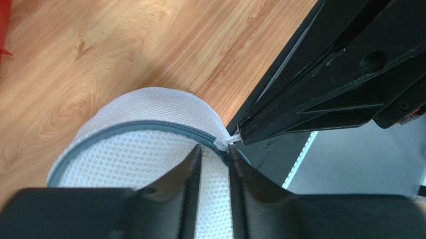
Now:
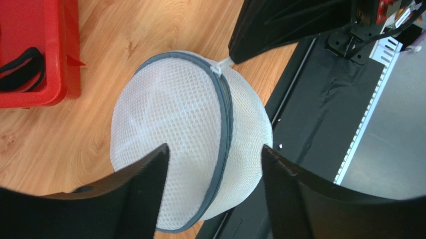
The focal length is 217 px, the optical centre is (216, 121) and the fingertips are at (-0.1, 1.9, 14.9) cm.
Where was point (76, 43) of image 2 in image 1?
[3, 24]
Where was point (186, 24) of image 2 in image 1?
[153, 39]
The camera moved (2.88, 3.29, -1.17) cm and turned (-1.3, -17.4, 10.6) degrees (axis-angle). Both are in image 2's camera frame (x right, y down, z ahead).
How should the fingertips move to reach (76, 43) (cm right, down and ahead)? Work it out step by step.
Same point in image 1: (3, 24)
Lens distortion: small
With the camera's turn undone = (3, 24) rotated by (1.3, 17.4, -10.6) degrees = (93, 66)
Shift in y = 66 − 43 = 23 px
Pixels from centre = 66 − 121 = -55 px
Depth = (focal length × move down − pixels from centre × move ahead) / shift = (217 × 3.29 − (-55) × (-1.17)) / 23 = (713.93 − 64.35) / 23 = 649.58 / 23 = 28.2 cm
Right of the camera ≈ -18.4 cm
Down from the camera ≈ -10.4 cm
From the fingertips = (right, down, depth) − fingertips = (-18.4, -10.4, 28.2) − (-0.1, 1.9, 14.9) = (-18.3, -12.3, 13.3) cm
Between the fingers? no
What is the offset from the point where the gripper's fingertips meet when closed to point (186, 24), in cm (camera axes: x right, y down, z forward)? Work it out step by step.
Same point in image 1: (153, 39)
Lens distortion: small
With the camera's turn undone = (153, 39) rotated by (1.3, 17.4, -10.6) degrees = (206, 44)
Shift in x = 206 − 186 = 20 px
Pixels from centre = 206 − 216 = -10 px
Depth = (focal length × move right − pixels from centre × move ahead) / shift = (217 × 2.88 − (-10) × (-1.17)) / 20 = (624.96 − 11.7) / 20 = 613.26 / 20 = 30.7 cm
Right of the camera = (x − centre x) × depth / focal length = (186 − 216) × 30.7 / 217 = -4.2 cm
Down from the camera = (y − centre y) × depth / focal length = (24 − 121) × 30.7 / 217 = -13.7 cm
From the fingertips = (right, down, depth) − fingertips = (-4.2, -13.7, 30.7) − (-0.1, 1.9, 14.9) = (-4.1, -15.6, 15.8) cm
Between the fingers? no
